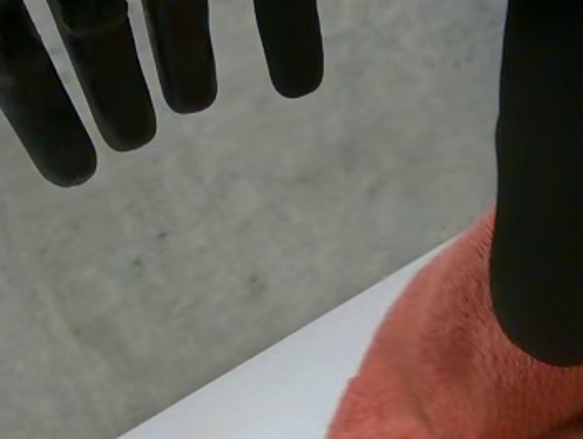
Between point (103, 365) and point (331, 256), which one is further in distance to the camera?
point (331, 256)

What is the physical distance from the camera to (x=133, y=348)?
671 millimetres

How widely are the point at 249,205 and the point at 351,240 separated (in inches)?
5.60

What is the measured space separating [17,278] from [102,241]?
8.9 cm

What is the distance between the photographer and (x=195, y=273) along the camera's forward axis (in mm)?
710

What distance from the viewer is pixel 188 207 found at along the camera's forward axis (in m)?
0.71

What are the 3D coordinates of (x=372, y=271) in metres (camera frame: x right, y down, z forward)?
(0.102, 0.067, 0.822)

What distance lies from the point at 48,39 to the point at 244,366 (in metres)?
0.39

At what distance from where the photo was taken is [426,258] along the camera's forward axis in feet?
2.76

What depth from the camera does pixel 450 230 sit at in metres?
0.89

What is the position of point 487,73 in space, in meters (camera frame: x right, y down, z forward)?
(0.279, -0.206, 0.943)

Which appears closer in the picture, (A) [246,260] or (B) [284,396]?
(B) [284,396]

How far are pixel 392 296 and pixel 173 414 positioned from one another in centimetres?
28.0

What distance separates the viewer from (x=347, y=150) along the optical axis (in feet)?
2.69

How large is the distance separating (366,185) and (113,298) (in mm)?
344

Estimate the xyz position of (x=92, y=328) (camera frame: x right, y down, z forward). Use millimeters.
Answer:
(-202, 111, 653)

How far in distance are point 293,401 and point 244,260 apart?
21.0 centimetres

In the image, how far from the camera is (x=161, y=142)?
706mm

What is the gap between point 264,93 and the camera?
77.0 centimetres

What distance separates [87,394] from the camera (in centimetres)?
64.5
